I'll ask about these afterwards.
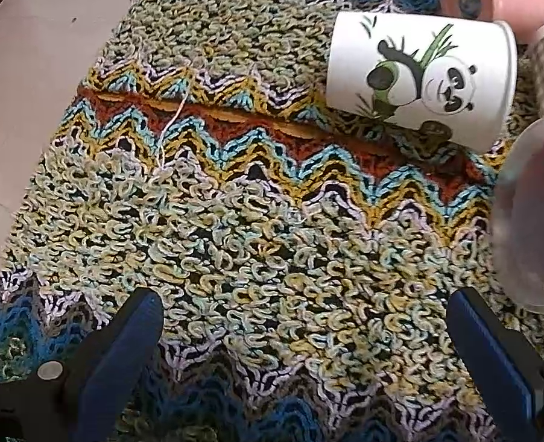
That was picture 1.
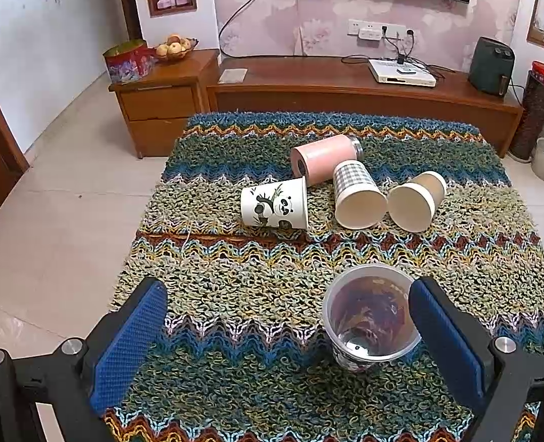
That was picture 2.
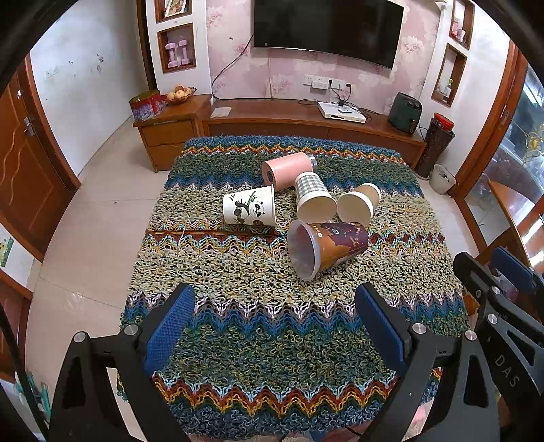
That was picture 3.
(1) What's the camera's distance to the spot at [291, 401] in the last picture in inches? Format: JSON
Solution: {"answer_in": 8.5}
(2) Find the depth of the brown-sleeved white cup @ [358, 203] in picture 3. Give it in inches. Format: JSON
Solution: {"answer_in": 13.7}
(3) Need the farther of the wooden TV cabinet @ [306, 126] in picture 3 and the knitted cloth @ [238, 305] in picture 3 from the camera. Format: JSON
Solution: {"answer": "wooden TV cabinet"}
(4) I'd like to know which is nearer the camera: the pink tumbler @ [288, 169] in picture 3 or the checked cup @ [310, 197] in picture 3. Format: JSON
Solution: {"answer": "checked cup"}
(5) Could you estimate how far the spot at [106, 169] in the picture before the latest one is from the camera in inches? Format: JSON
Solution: {"answer_in": 63.0}
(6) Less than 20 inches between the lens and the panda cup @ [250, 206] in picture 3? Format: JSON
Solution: {"answer": true}
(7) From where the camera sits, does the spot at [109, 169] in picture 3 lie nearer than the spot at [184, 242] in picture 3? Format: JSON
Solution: {"answer": false}
